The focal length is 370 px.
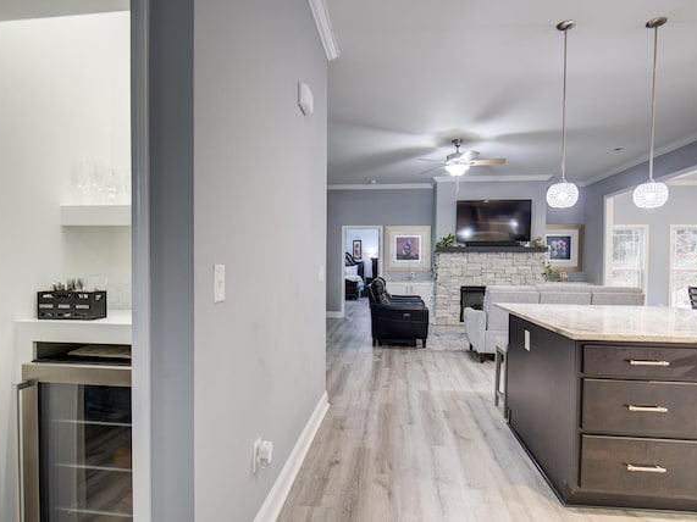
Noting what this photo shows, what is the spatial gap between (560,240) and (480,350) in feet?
15.5

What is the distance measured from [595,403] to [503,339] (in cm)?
195

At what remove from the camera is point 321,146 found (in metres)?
2.75

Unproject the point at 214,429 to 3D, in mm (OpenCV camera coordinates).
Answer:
(-424, 535, 1172)

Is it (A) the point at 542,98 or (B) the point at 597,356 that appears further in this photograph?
(A) the point at 542,98

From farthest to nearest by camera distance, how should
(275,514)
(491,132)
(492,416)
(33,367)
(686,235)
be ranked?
(686,235) → (491,132) → (492,416) → (275,514) → (33,367)

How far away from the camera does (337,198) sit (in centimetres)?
806

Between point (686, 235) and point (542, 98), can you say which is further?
point (686, 235)

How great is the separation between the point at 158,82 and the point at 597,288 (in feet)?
15.0

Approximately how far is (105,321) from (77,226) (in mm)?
544

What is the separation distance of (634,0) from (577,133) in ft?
8.89

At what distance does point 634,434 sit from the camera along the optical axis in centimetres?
177

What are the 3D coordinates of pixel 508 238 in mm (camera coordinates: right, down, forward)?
(3032, -426, 6948)

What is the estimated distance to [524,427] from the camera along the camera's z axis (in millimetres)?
2414

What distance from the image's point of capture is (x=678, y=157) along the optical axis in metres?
5.12

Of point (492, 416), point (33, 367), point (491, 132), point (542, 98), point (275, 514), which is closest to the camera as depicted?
point (33, 367)

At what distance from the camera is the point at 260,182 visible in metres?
1.55

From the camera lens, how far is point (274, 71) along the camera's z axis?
169 cm

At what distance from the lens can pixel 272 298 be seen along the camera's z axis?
1.73 m

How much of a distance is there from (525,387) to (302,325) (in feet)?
5.00

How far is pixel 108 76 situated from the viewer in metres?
1.76

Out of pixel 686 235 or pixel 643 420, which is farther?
pixel 686 235

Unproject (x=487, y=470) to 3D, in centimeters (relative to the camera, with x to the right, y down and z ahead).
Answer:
(82, 123, 216)
